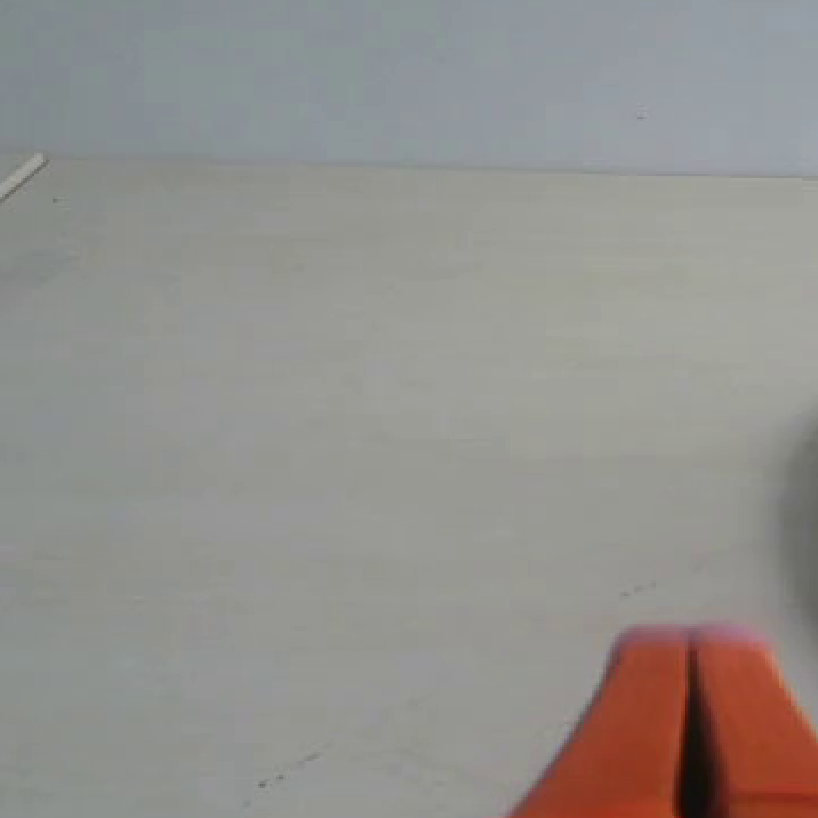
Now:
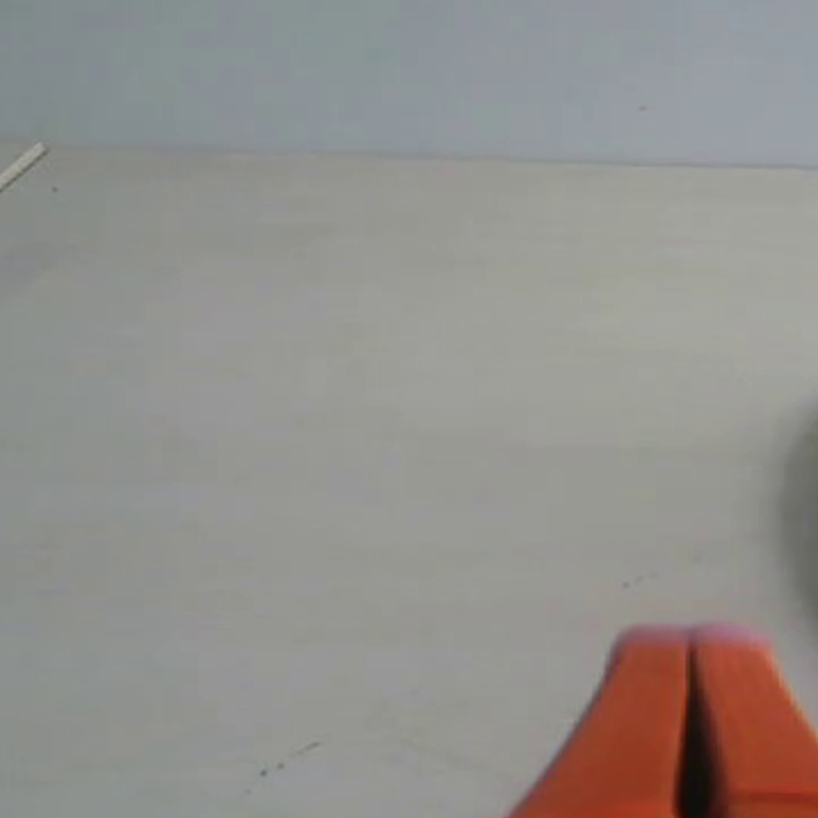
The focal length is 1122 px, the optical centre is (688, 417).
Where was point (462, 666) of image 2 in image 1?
[462, 675]
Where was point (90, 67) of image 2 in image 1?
[90, 77]
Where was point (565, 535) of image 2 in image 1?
[564, 544]
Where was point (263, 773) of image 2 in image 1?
[263, 783]
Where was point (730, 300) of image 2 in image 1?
[728, 308]
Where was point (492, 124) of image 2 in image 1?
[491, 133]
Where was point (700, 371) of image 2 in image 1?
[699, 379]
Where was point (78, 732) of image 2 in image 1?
[78, 742]
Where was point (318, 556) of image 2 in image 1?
[318, 565]
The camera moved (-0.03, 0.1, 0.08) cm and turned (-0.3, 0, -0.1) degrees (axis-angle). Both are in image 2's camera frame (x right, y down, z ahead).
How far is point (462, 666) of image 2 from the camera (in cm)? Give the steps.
Same point in image 1: (462, 675)
Lens distortion: small
Without the rotation = (462, 675) rotated by (0.3, 0, 0.1) degrees = (462, 668)
Shift in y = 668 - 666 = 2 px, too small to triangulate
Depth ≈ 34.0 cm
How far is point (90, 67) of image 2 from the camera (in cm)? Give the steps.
Same point in image 1: (90, 77)
Lens distortion: too large to triangulate
Depth ≈ 62.1 cm
